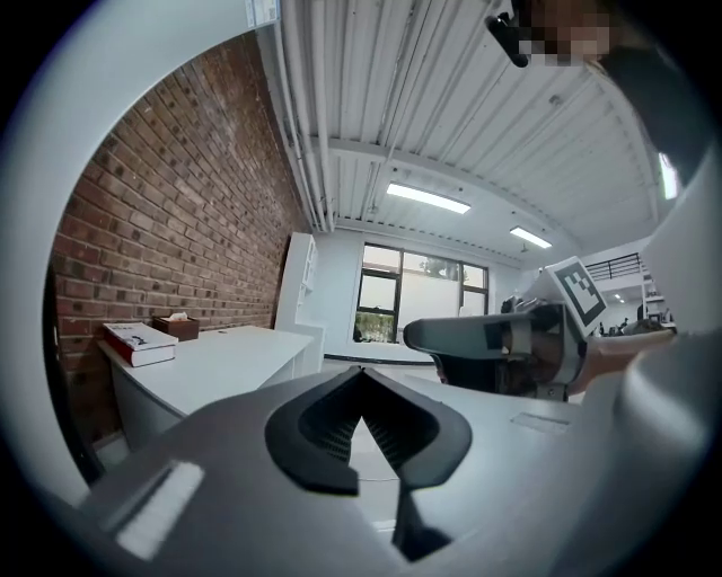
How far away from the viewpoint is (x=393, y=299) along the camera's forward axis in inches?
146.66

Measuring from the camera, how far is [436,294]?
3816 millimetres

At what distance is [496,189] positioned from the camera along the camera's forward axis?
71.74 inches

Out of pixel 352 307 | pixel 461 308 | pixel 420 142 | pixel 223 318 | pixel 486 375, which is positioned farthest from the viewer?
pixel 461 308

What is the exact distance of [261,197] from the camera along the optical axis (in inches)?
49.91

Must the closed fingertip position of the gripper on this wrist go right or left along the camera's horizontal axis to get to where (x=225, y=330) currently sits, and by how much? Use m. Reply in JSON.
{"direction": "left", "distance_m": 0.926}

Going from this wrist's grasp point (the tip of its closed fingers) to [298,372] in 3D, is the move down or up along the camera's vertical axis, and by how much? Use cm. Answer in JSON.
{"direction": "down", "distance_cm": 65.9}

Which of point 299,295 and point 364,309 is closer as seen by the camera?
point 299,295

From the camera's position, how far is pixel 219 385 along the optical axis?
1.182 ft

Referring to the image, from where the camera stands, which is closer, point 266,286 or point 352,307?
point 266,286

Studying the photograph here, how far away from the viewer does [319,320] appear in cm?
320.8

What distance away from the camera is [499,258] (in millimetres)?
3821

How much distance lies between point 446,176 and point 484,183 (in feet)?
2.122

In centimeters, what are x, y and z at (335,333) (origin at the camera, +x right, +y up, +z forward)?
(-47.7, -93.2, 325.0)

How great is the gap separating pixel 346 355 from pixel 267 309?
6.492ft

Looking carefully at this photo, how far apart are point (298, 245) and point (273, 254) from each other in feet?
1.336

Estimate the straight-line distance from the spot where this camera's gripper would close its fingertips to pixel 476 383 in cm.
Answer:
9.1

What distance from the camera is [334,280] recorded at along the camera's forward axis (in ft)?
11.071

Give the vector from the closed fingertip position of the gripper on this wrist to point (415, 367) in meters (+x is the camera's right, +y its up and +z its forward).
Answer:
(1.210, -1.753, 3.307)

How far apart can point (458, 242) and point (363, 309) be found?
277.0 cm

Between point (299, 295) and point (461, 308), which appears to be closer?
point (299, 295)

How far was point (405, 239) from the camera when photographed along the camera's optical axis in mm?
3681

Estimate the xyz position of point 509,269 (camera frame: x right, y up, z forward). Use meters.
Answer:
(4.261, 0.450, 3.944)

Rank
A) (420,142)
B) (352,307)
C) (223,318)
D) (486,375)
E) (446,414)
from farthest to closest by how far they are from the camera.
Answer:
(352,307)
(420,142)
(223,318)
(486,375)
(446,414)

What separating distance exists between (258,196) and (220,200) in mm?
480

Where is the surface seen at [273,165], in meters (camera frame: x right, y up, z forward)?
(-0.814, 1.141, 1.309)

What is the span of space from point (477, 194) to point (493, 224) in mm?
1055
